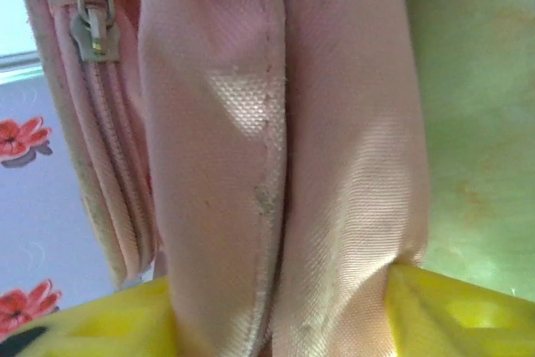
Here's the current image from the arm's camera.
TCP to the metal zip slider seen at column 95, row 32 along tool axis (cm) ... 4.0
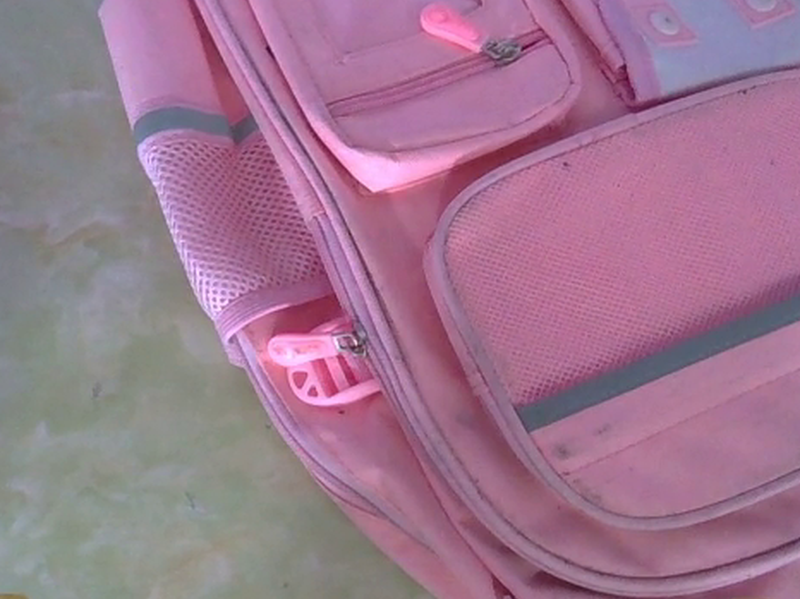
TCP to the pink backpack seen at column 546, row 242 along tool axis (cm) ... 16.5
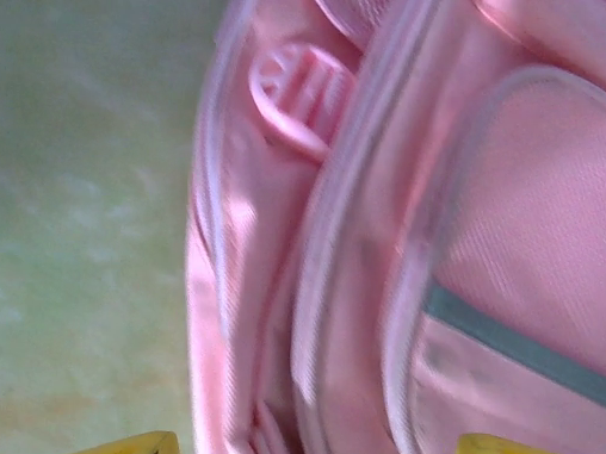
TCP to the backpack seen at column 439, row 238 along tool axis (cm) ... 5.8
